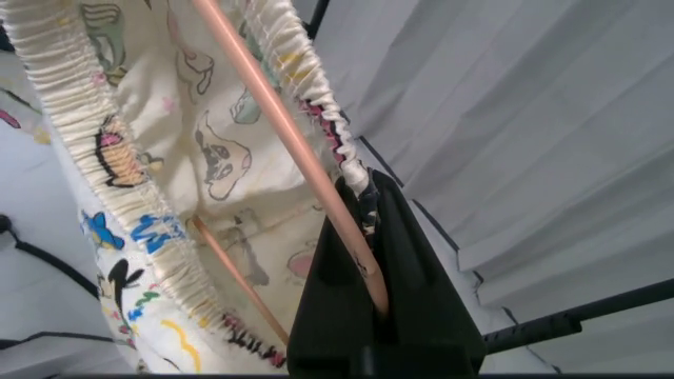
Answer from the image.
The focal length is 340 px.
Input: Need the farther of the point at (532, 228) and the point at (500, 18) from the camera.
Output: the point at (532, 228)
Input: Please determine whether the point at (635, 265) is closer to the camera than the point at (486, 294). Return a boolean.
Output: true
Input: What's the distance to the point at (563, 235) from the camera position in inches?
Output: 43.7 inches
Input: What's the camera depth reading for the point at (472, 276) in inches?
Output: 56.4 inches
Input: what depth is the point at (491, 128) at
Use inches.
Output: 46.4 inches
